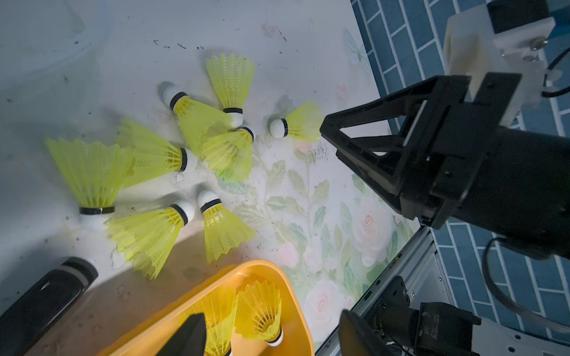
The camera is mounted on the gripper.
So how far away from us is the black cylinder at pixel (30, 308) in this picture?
The depth is 0.137 metres.
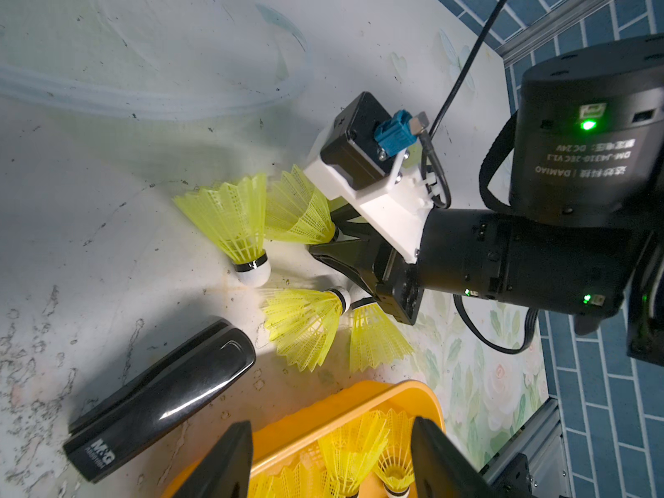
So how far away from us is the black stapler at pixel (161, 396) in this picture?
The depth is 0.151 metres.
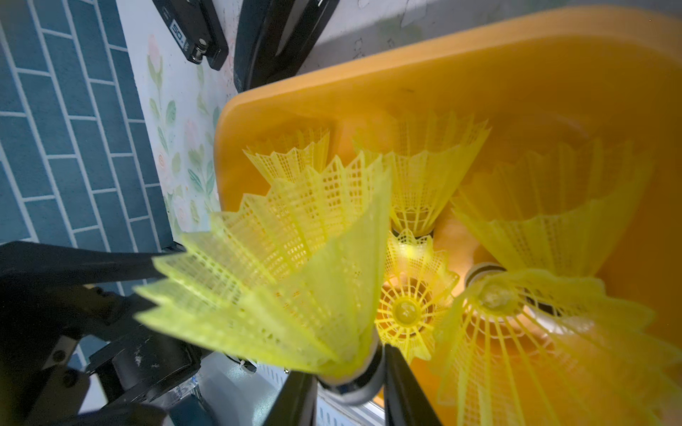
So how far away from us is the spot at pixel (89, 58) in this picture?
The depth is 0.448 metres.
